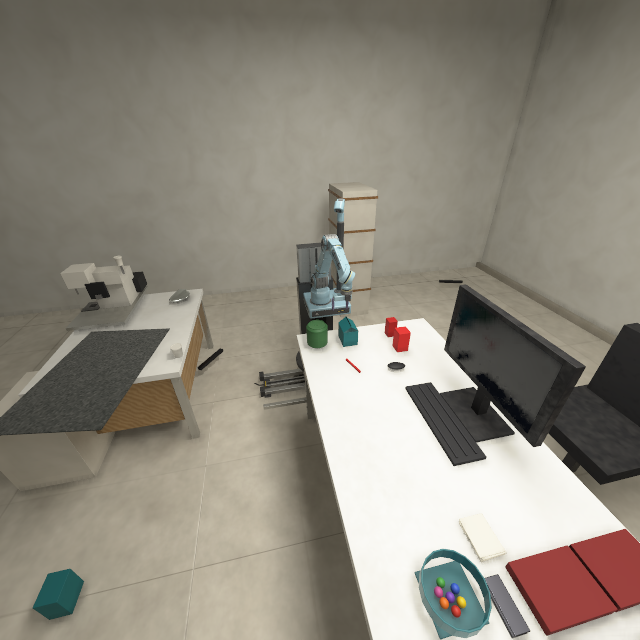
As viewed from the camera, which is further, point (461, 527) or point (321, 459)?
point (321, 459)

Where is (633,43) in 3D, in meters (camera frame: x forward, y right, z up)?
(2.760, 2.846, 2.510)

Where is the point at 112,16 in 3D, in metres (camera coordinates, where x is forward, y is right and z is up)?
(2.802, -1.912, 2.796)

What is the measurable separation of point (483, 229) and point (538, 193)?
92.1 cm

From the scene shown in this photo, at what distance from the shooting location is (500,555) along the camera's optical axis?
986 millimetres

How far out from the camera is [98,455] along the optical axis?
6.938 ft

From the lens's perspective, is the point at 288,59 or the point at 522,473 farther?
the point at 288,59

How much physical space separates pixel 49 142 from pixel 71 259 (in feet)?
4.203

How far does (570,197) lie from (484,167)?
1.192 meters

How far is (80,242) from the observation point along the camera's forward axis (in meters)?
3.694

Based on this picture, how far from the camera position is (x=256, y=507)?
1.870 m

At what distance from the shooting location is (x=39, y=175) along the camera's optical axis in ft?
10.779

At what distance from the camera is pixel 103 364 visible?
6.573ft

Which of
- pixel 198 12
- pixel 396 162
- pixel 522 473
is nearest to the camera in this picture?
pixel 522 473

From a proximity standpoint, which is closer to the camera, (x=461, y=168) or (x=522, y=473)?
(x=522, y=473)

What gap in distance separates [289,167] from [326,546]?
3.766m

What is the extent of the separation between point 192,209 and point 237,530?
344.6cm

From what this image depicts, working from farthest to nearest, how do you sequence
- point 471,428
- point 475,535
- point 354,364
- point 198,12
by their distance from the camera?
point 198,12 > point 354,364 > point 471,428 > point 475,535

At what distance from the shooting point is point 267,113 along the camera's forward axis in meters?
3.415

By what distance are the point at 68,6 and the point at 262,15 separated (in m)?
1.716

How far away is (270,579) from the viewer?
1567 mm

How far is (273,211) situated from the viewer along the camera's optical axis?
3964mm

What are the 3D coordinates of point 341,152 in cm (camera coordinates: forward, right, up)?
(377.1, 26.7, 207.7)
